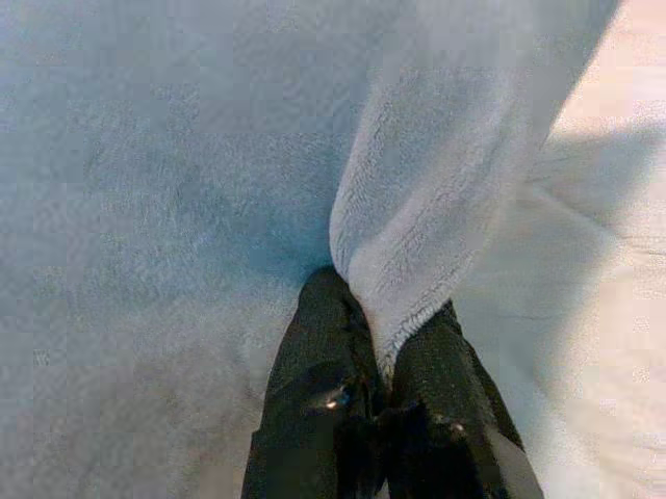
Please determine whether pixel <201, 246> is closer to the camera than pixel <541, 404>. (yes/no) Yes
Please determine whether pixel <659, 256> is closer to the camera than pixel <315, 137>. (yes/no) No
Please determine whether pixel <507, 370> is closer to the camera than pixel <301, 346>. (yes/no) No
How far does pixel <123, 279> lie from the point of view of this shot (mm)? 84
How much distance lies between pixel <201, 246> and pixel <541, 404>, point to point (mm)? 180
